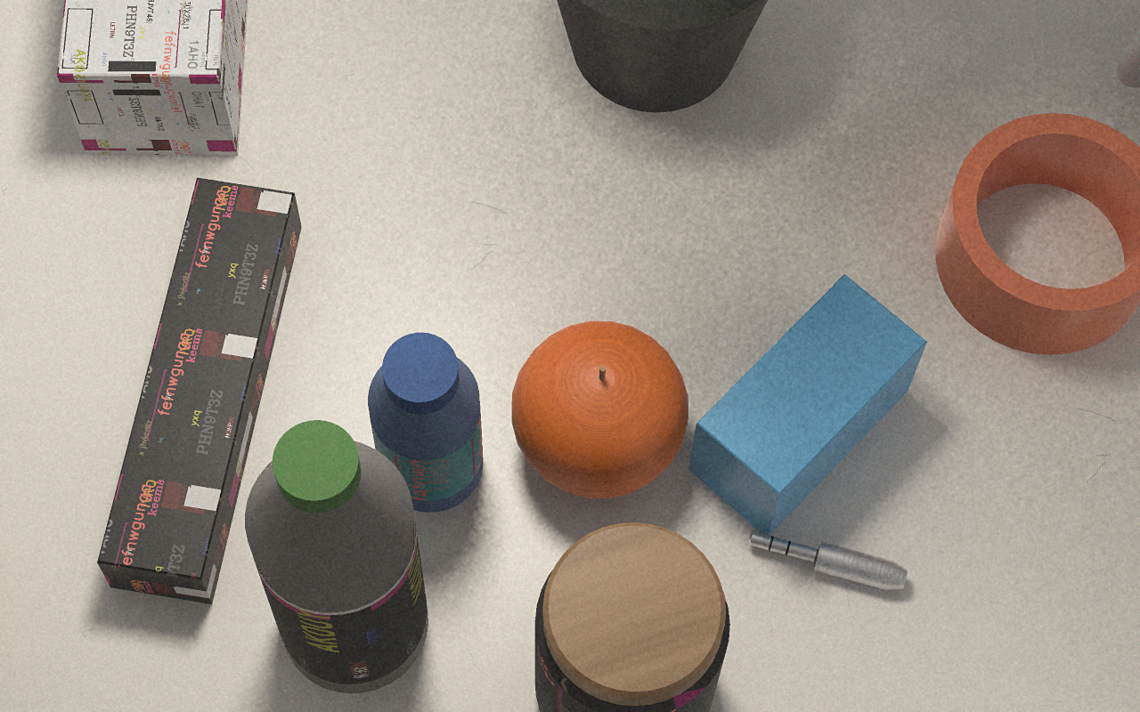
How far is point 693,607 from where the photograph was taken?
87.9 centimetres

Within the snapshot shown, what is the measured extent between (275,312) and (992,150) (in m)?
0.325

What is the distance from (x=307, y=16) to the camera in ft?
3.635

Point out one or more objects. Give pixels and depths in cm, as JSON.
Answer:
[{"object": "plug", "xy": [839, 562], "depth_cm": 99.1}]

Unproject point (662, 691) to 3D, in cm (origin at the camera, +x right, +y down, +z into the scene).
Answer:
(3.4, 12.5, 86.7)

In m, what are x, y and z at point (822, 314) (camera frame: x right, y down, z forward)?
(0.107, -0.018, 0.989)

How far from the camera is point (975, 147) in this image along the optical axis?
1.031 meters

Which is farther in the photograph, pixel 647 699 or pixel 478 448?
pixel 478 448

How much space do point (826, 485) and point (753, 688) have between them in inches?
3.83

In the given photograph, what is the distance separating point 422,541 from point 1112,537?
0.980 feet

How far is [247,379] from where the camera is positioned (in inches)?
39.19

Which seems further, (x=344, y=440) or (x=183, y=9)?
(x=183, y=9)

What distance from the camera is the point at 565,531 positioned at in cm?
100.8

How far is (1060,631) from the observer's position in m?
0.994

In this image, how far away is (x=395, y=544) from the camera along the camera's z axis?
0.856 metres

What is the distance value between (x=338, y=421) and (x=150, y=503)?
97mm

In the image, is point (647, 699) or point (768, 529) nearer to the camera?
point (647, 699)

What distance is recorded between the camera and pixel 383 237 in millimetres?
1063
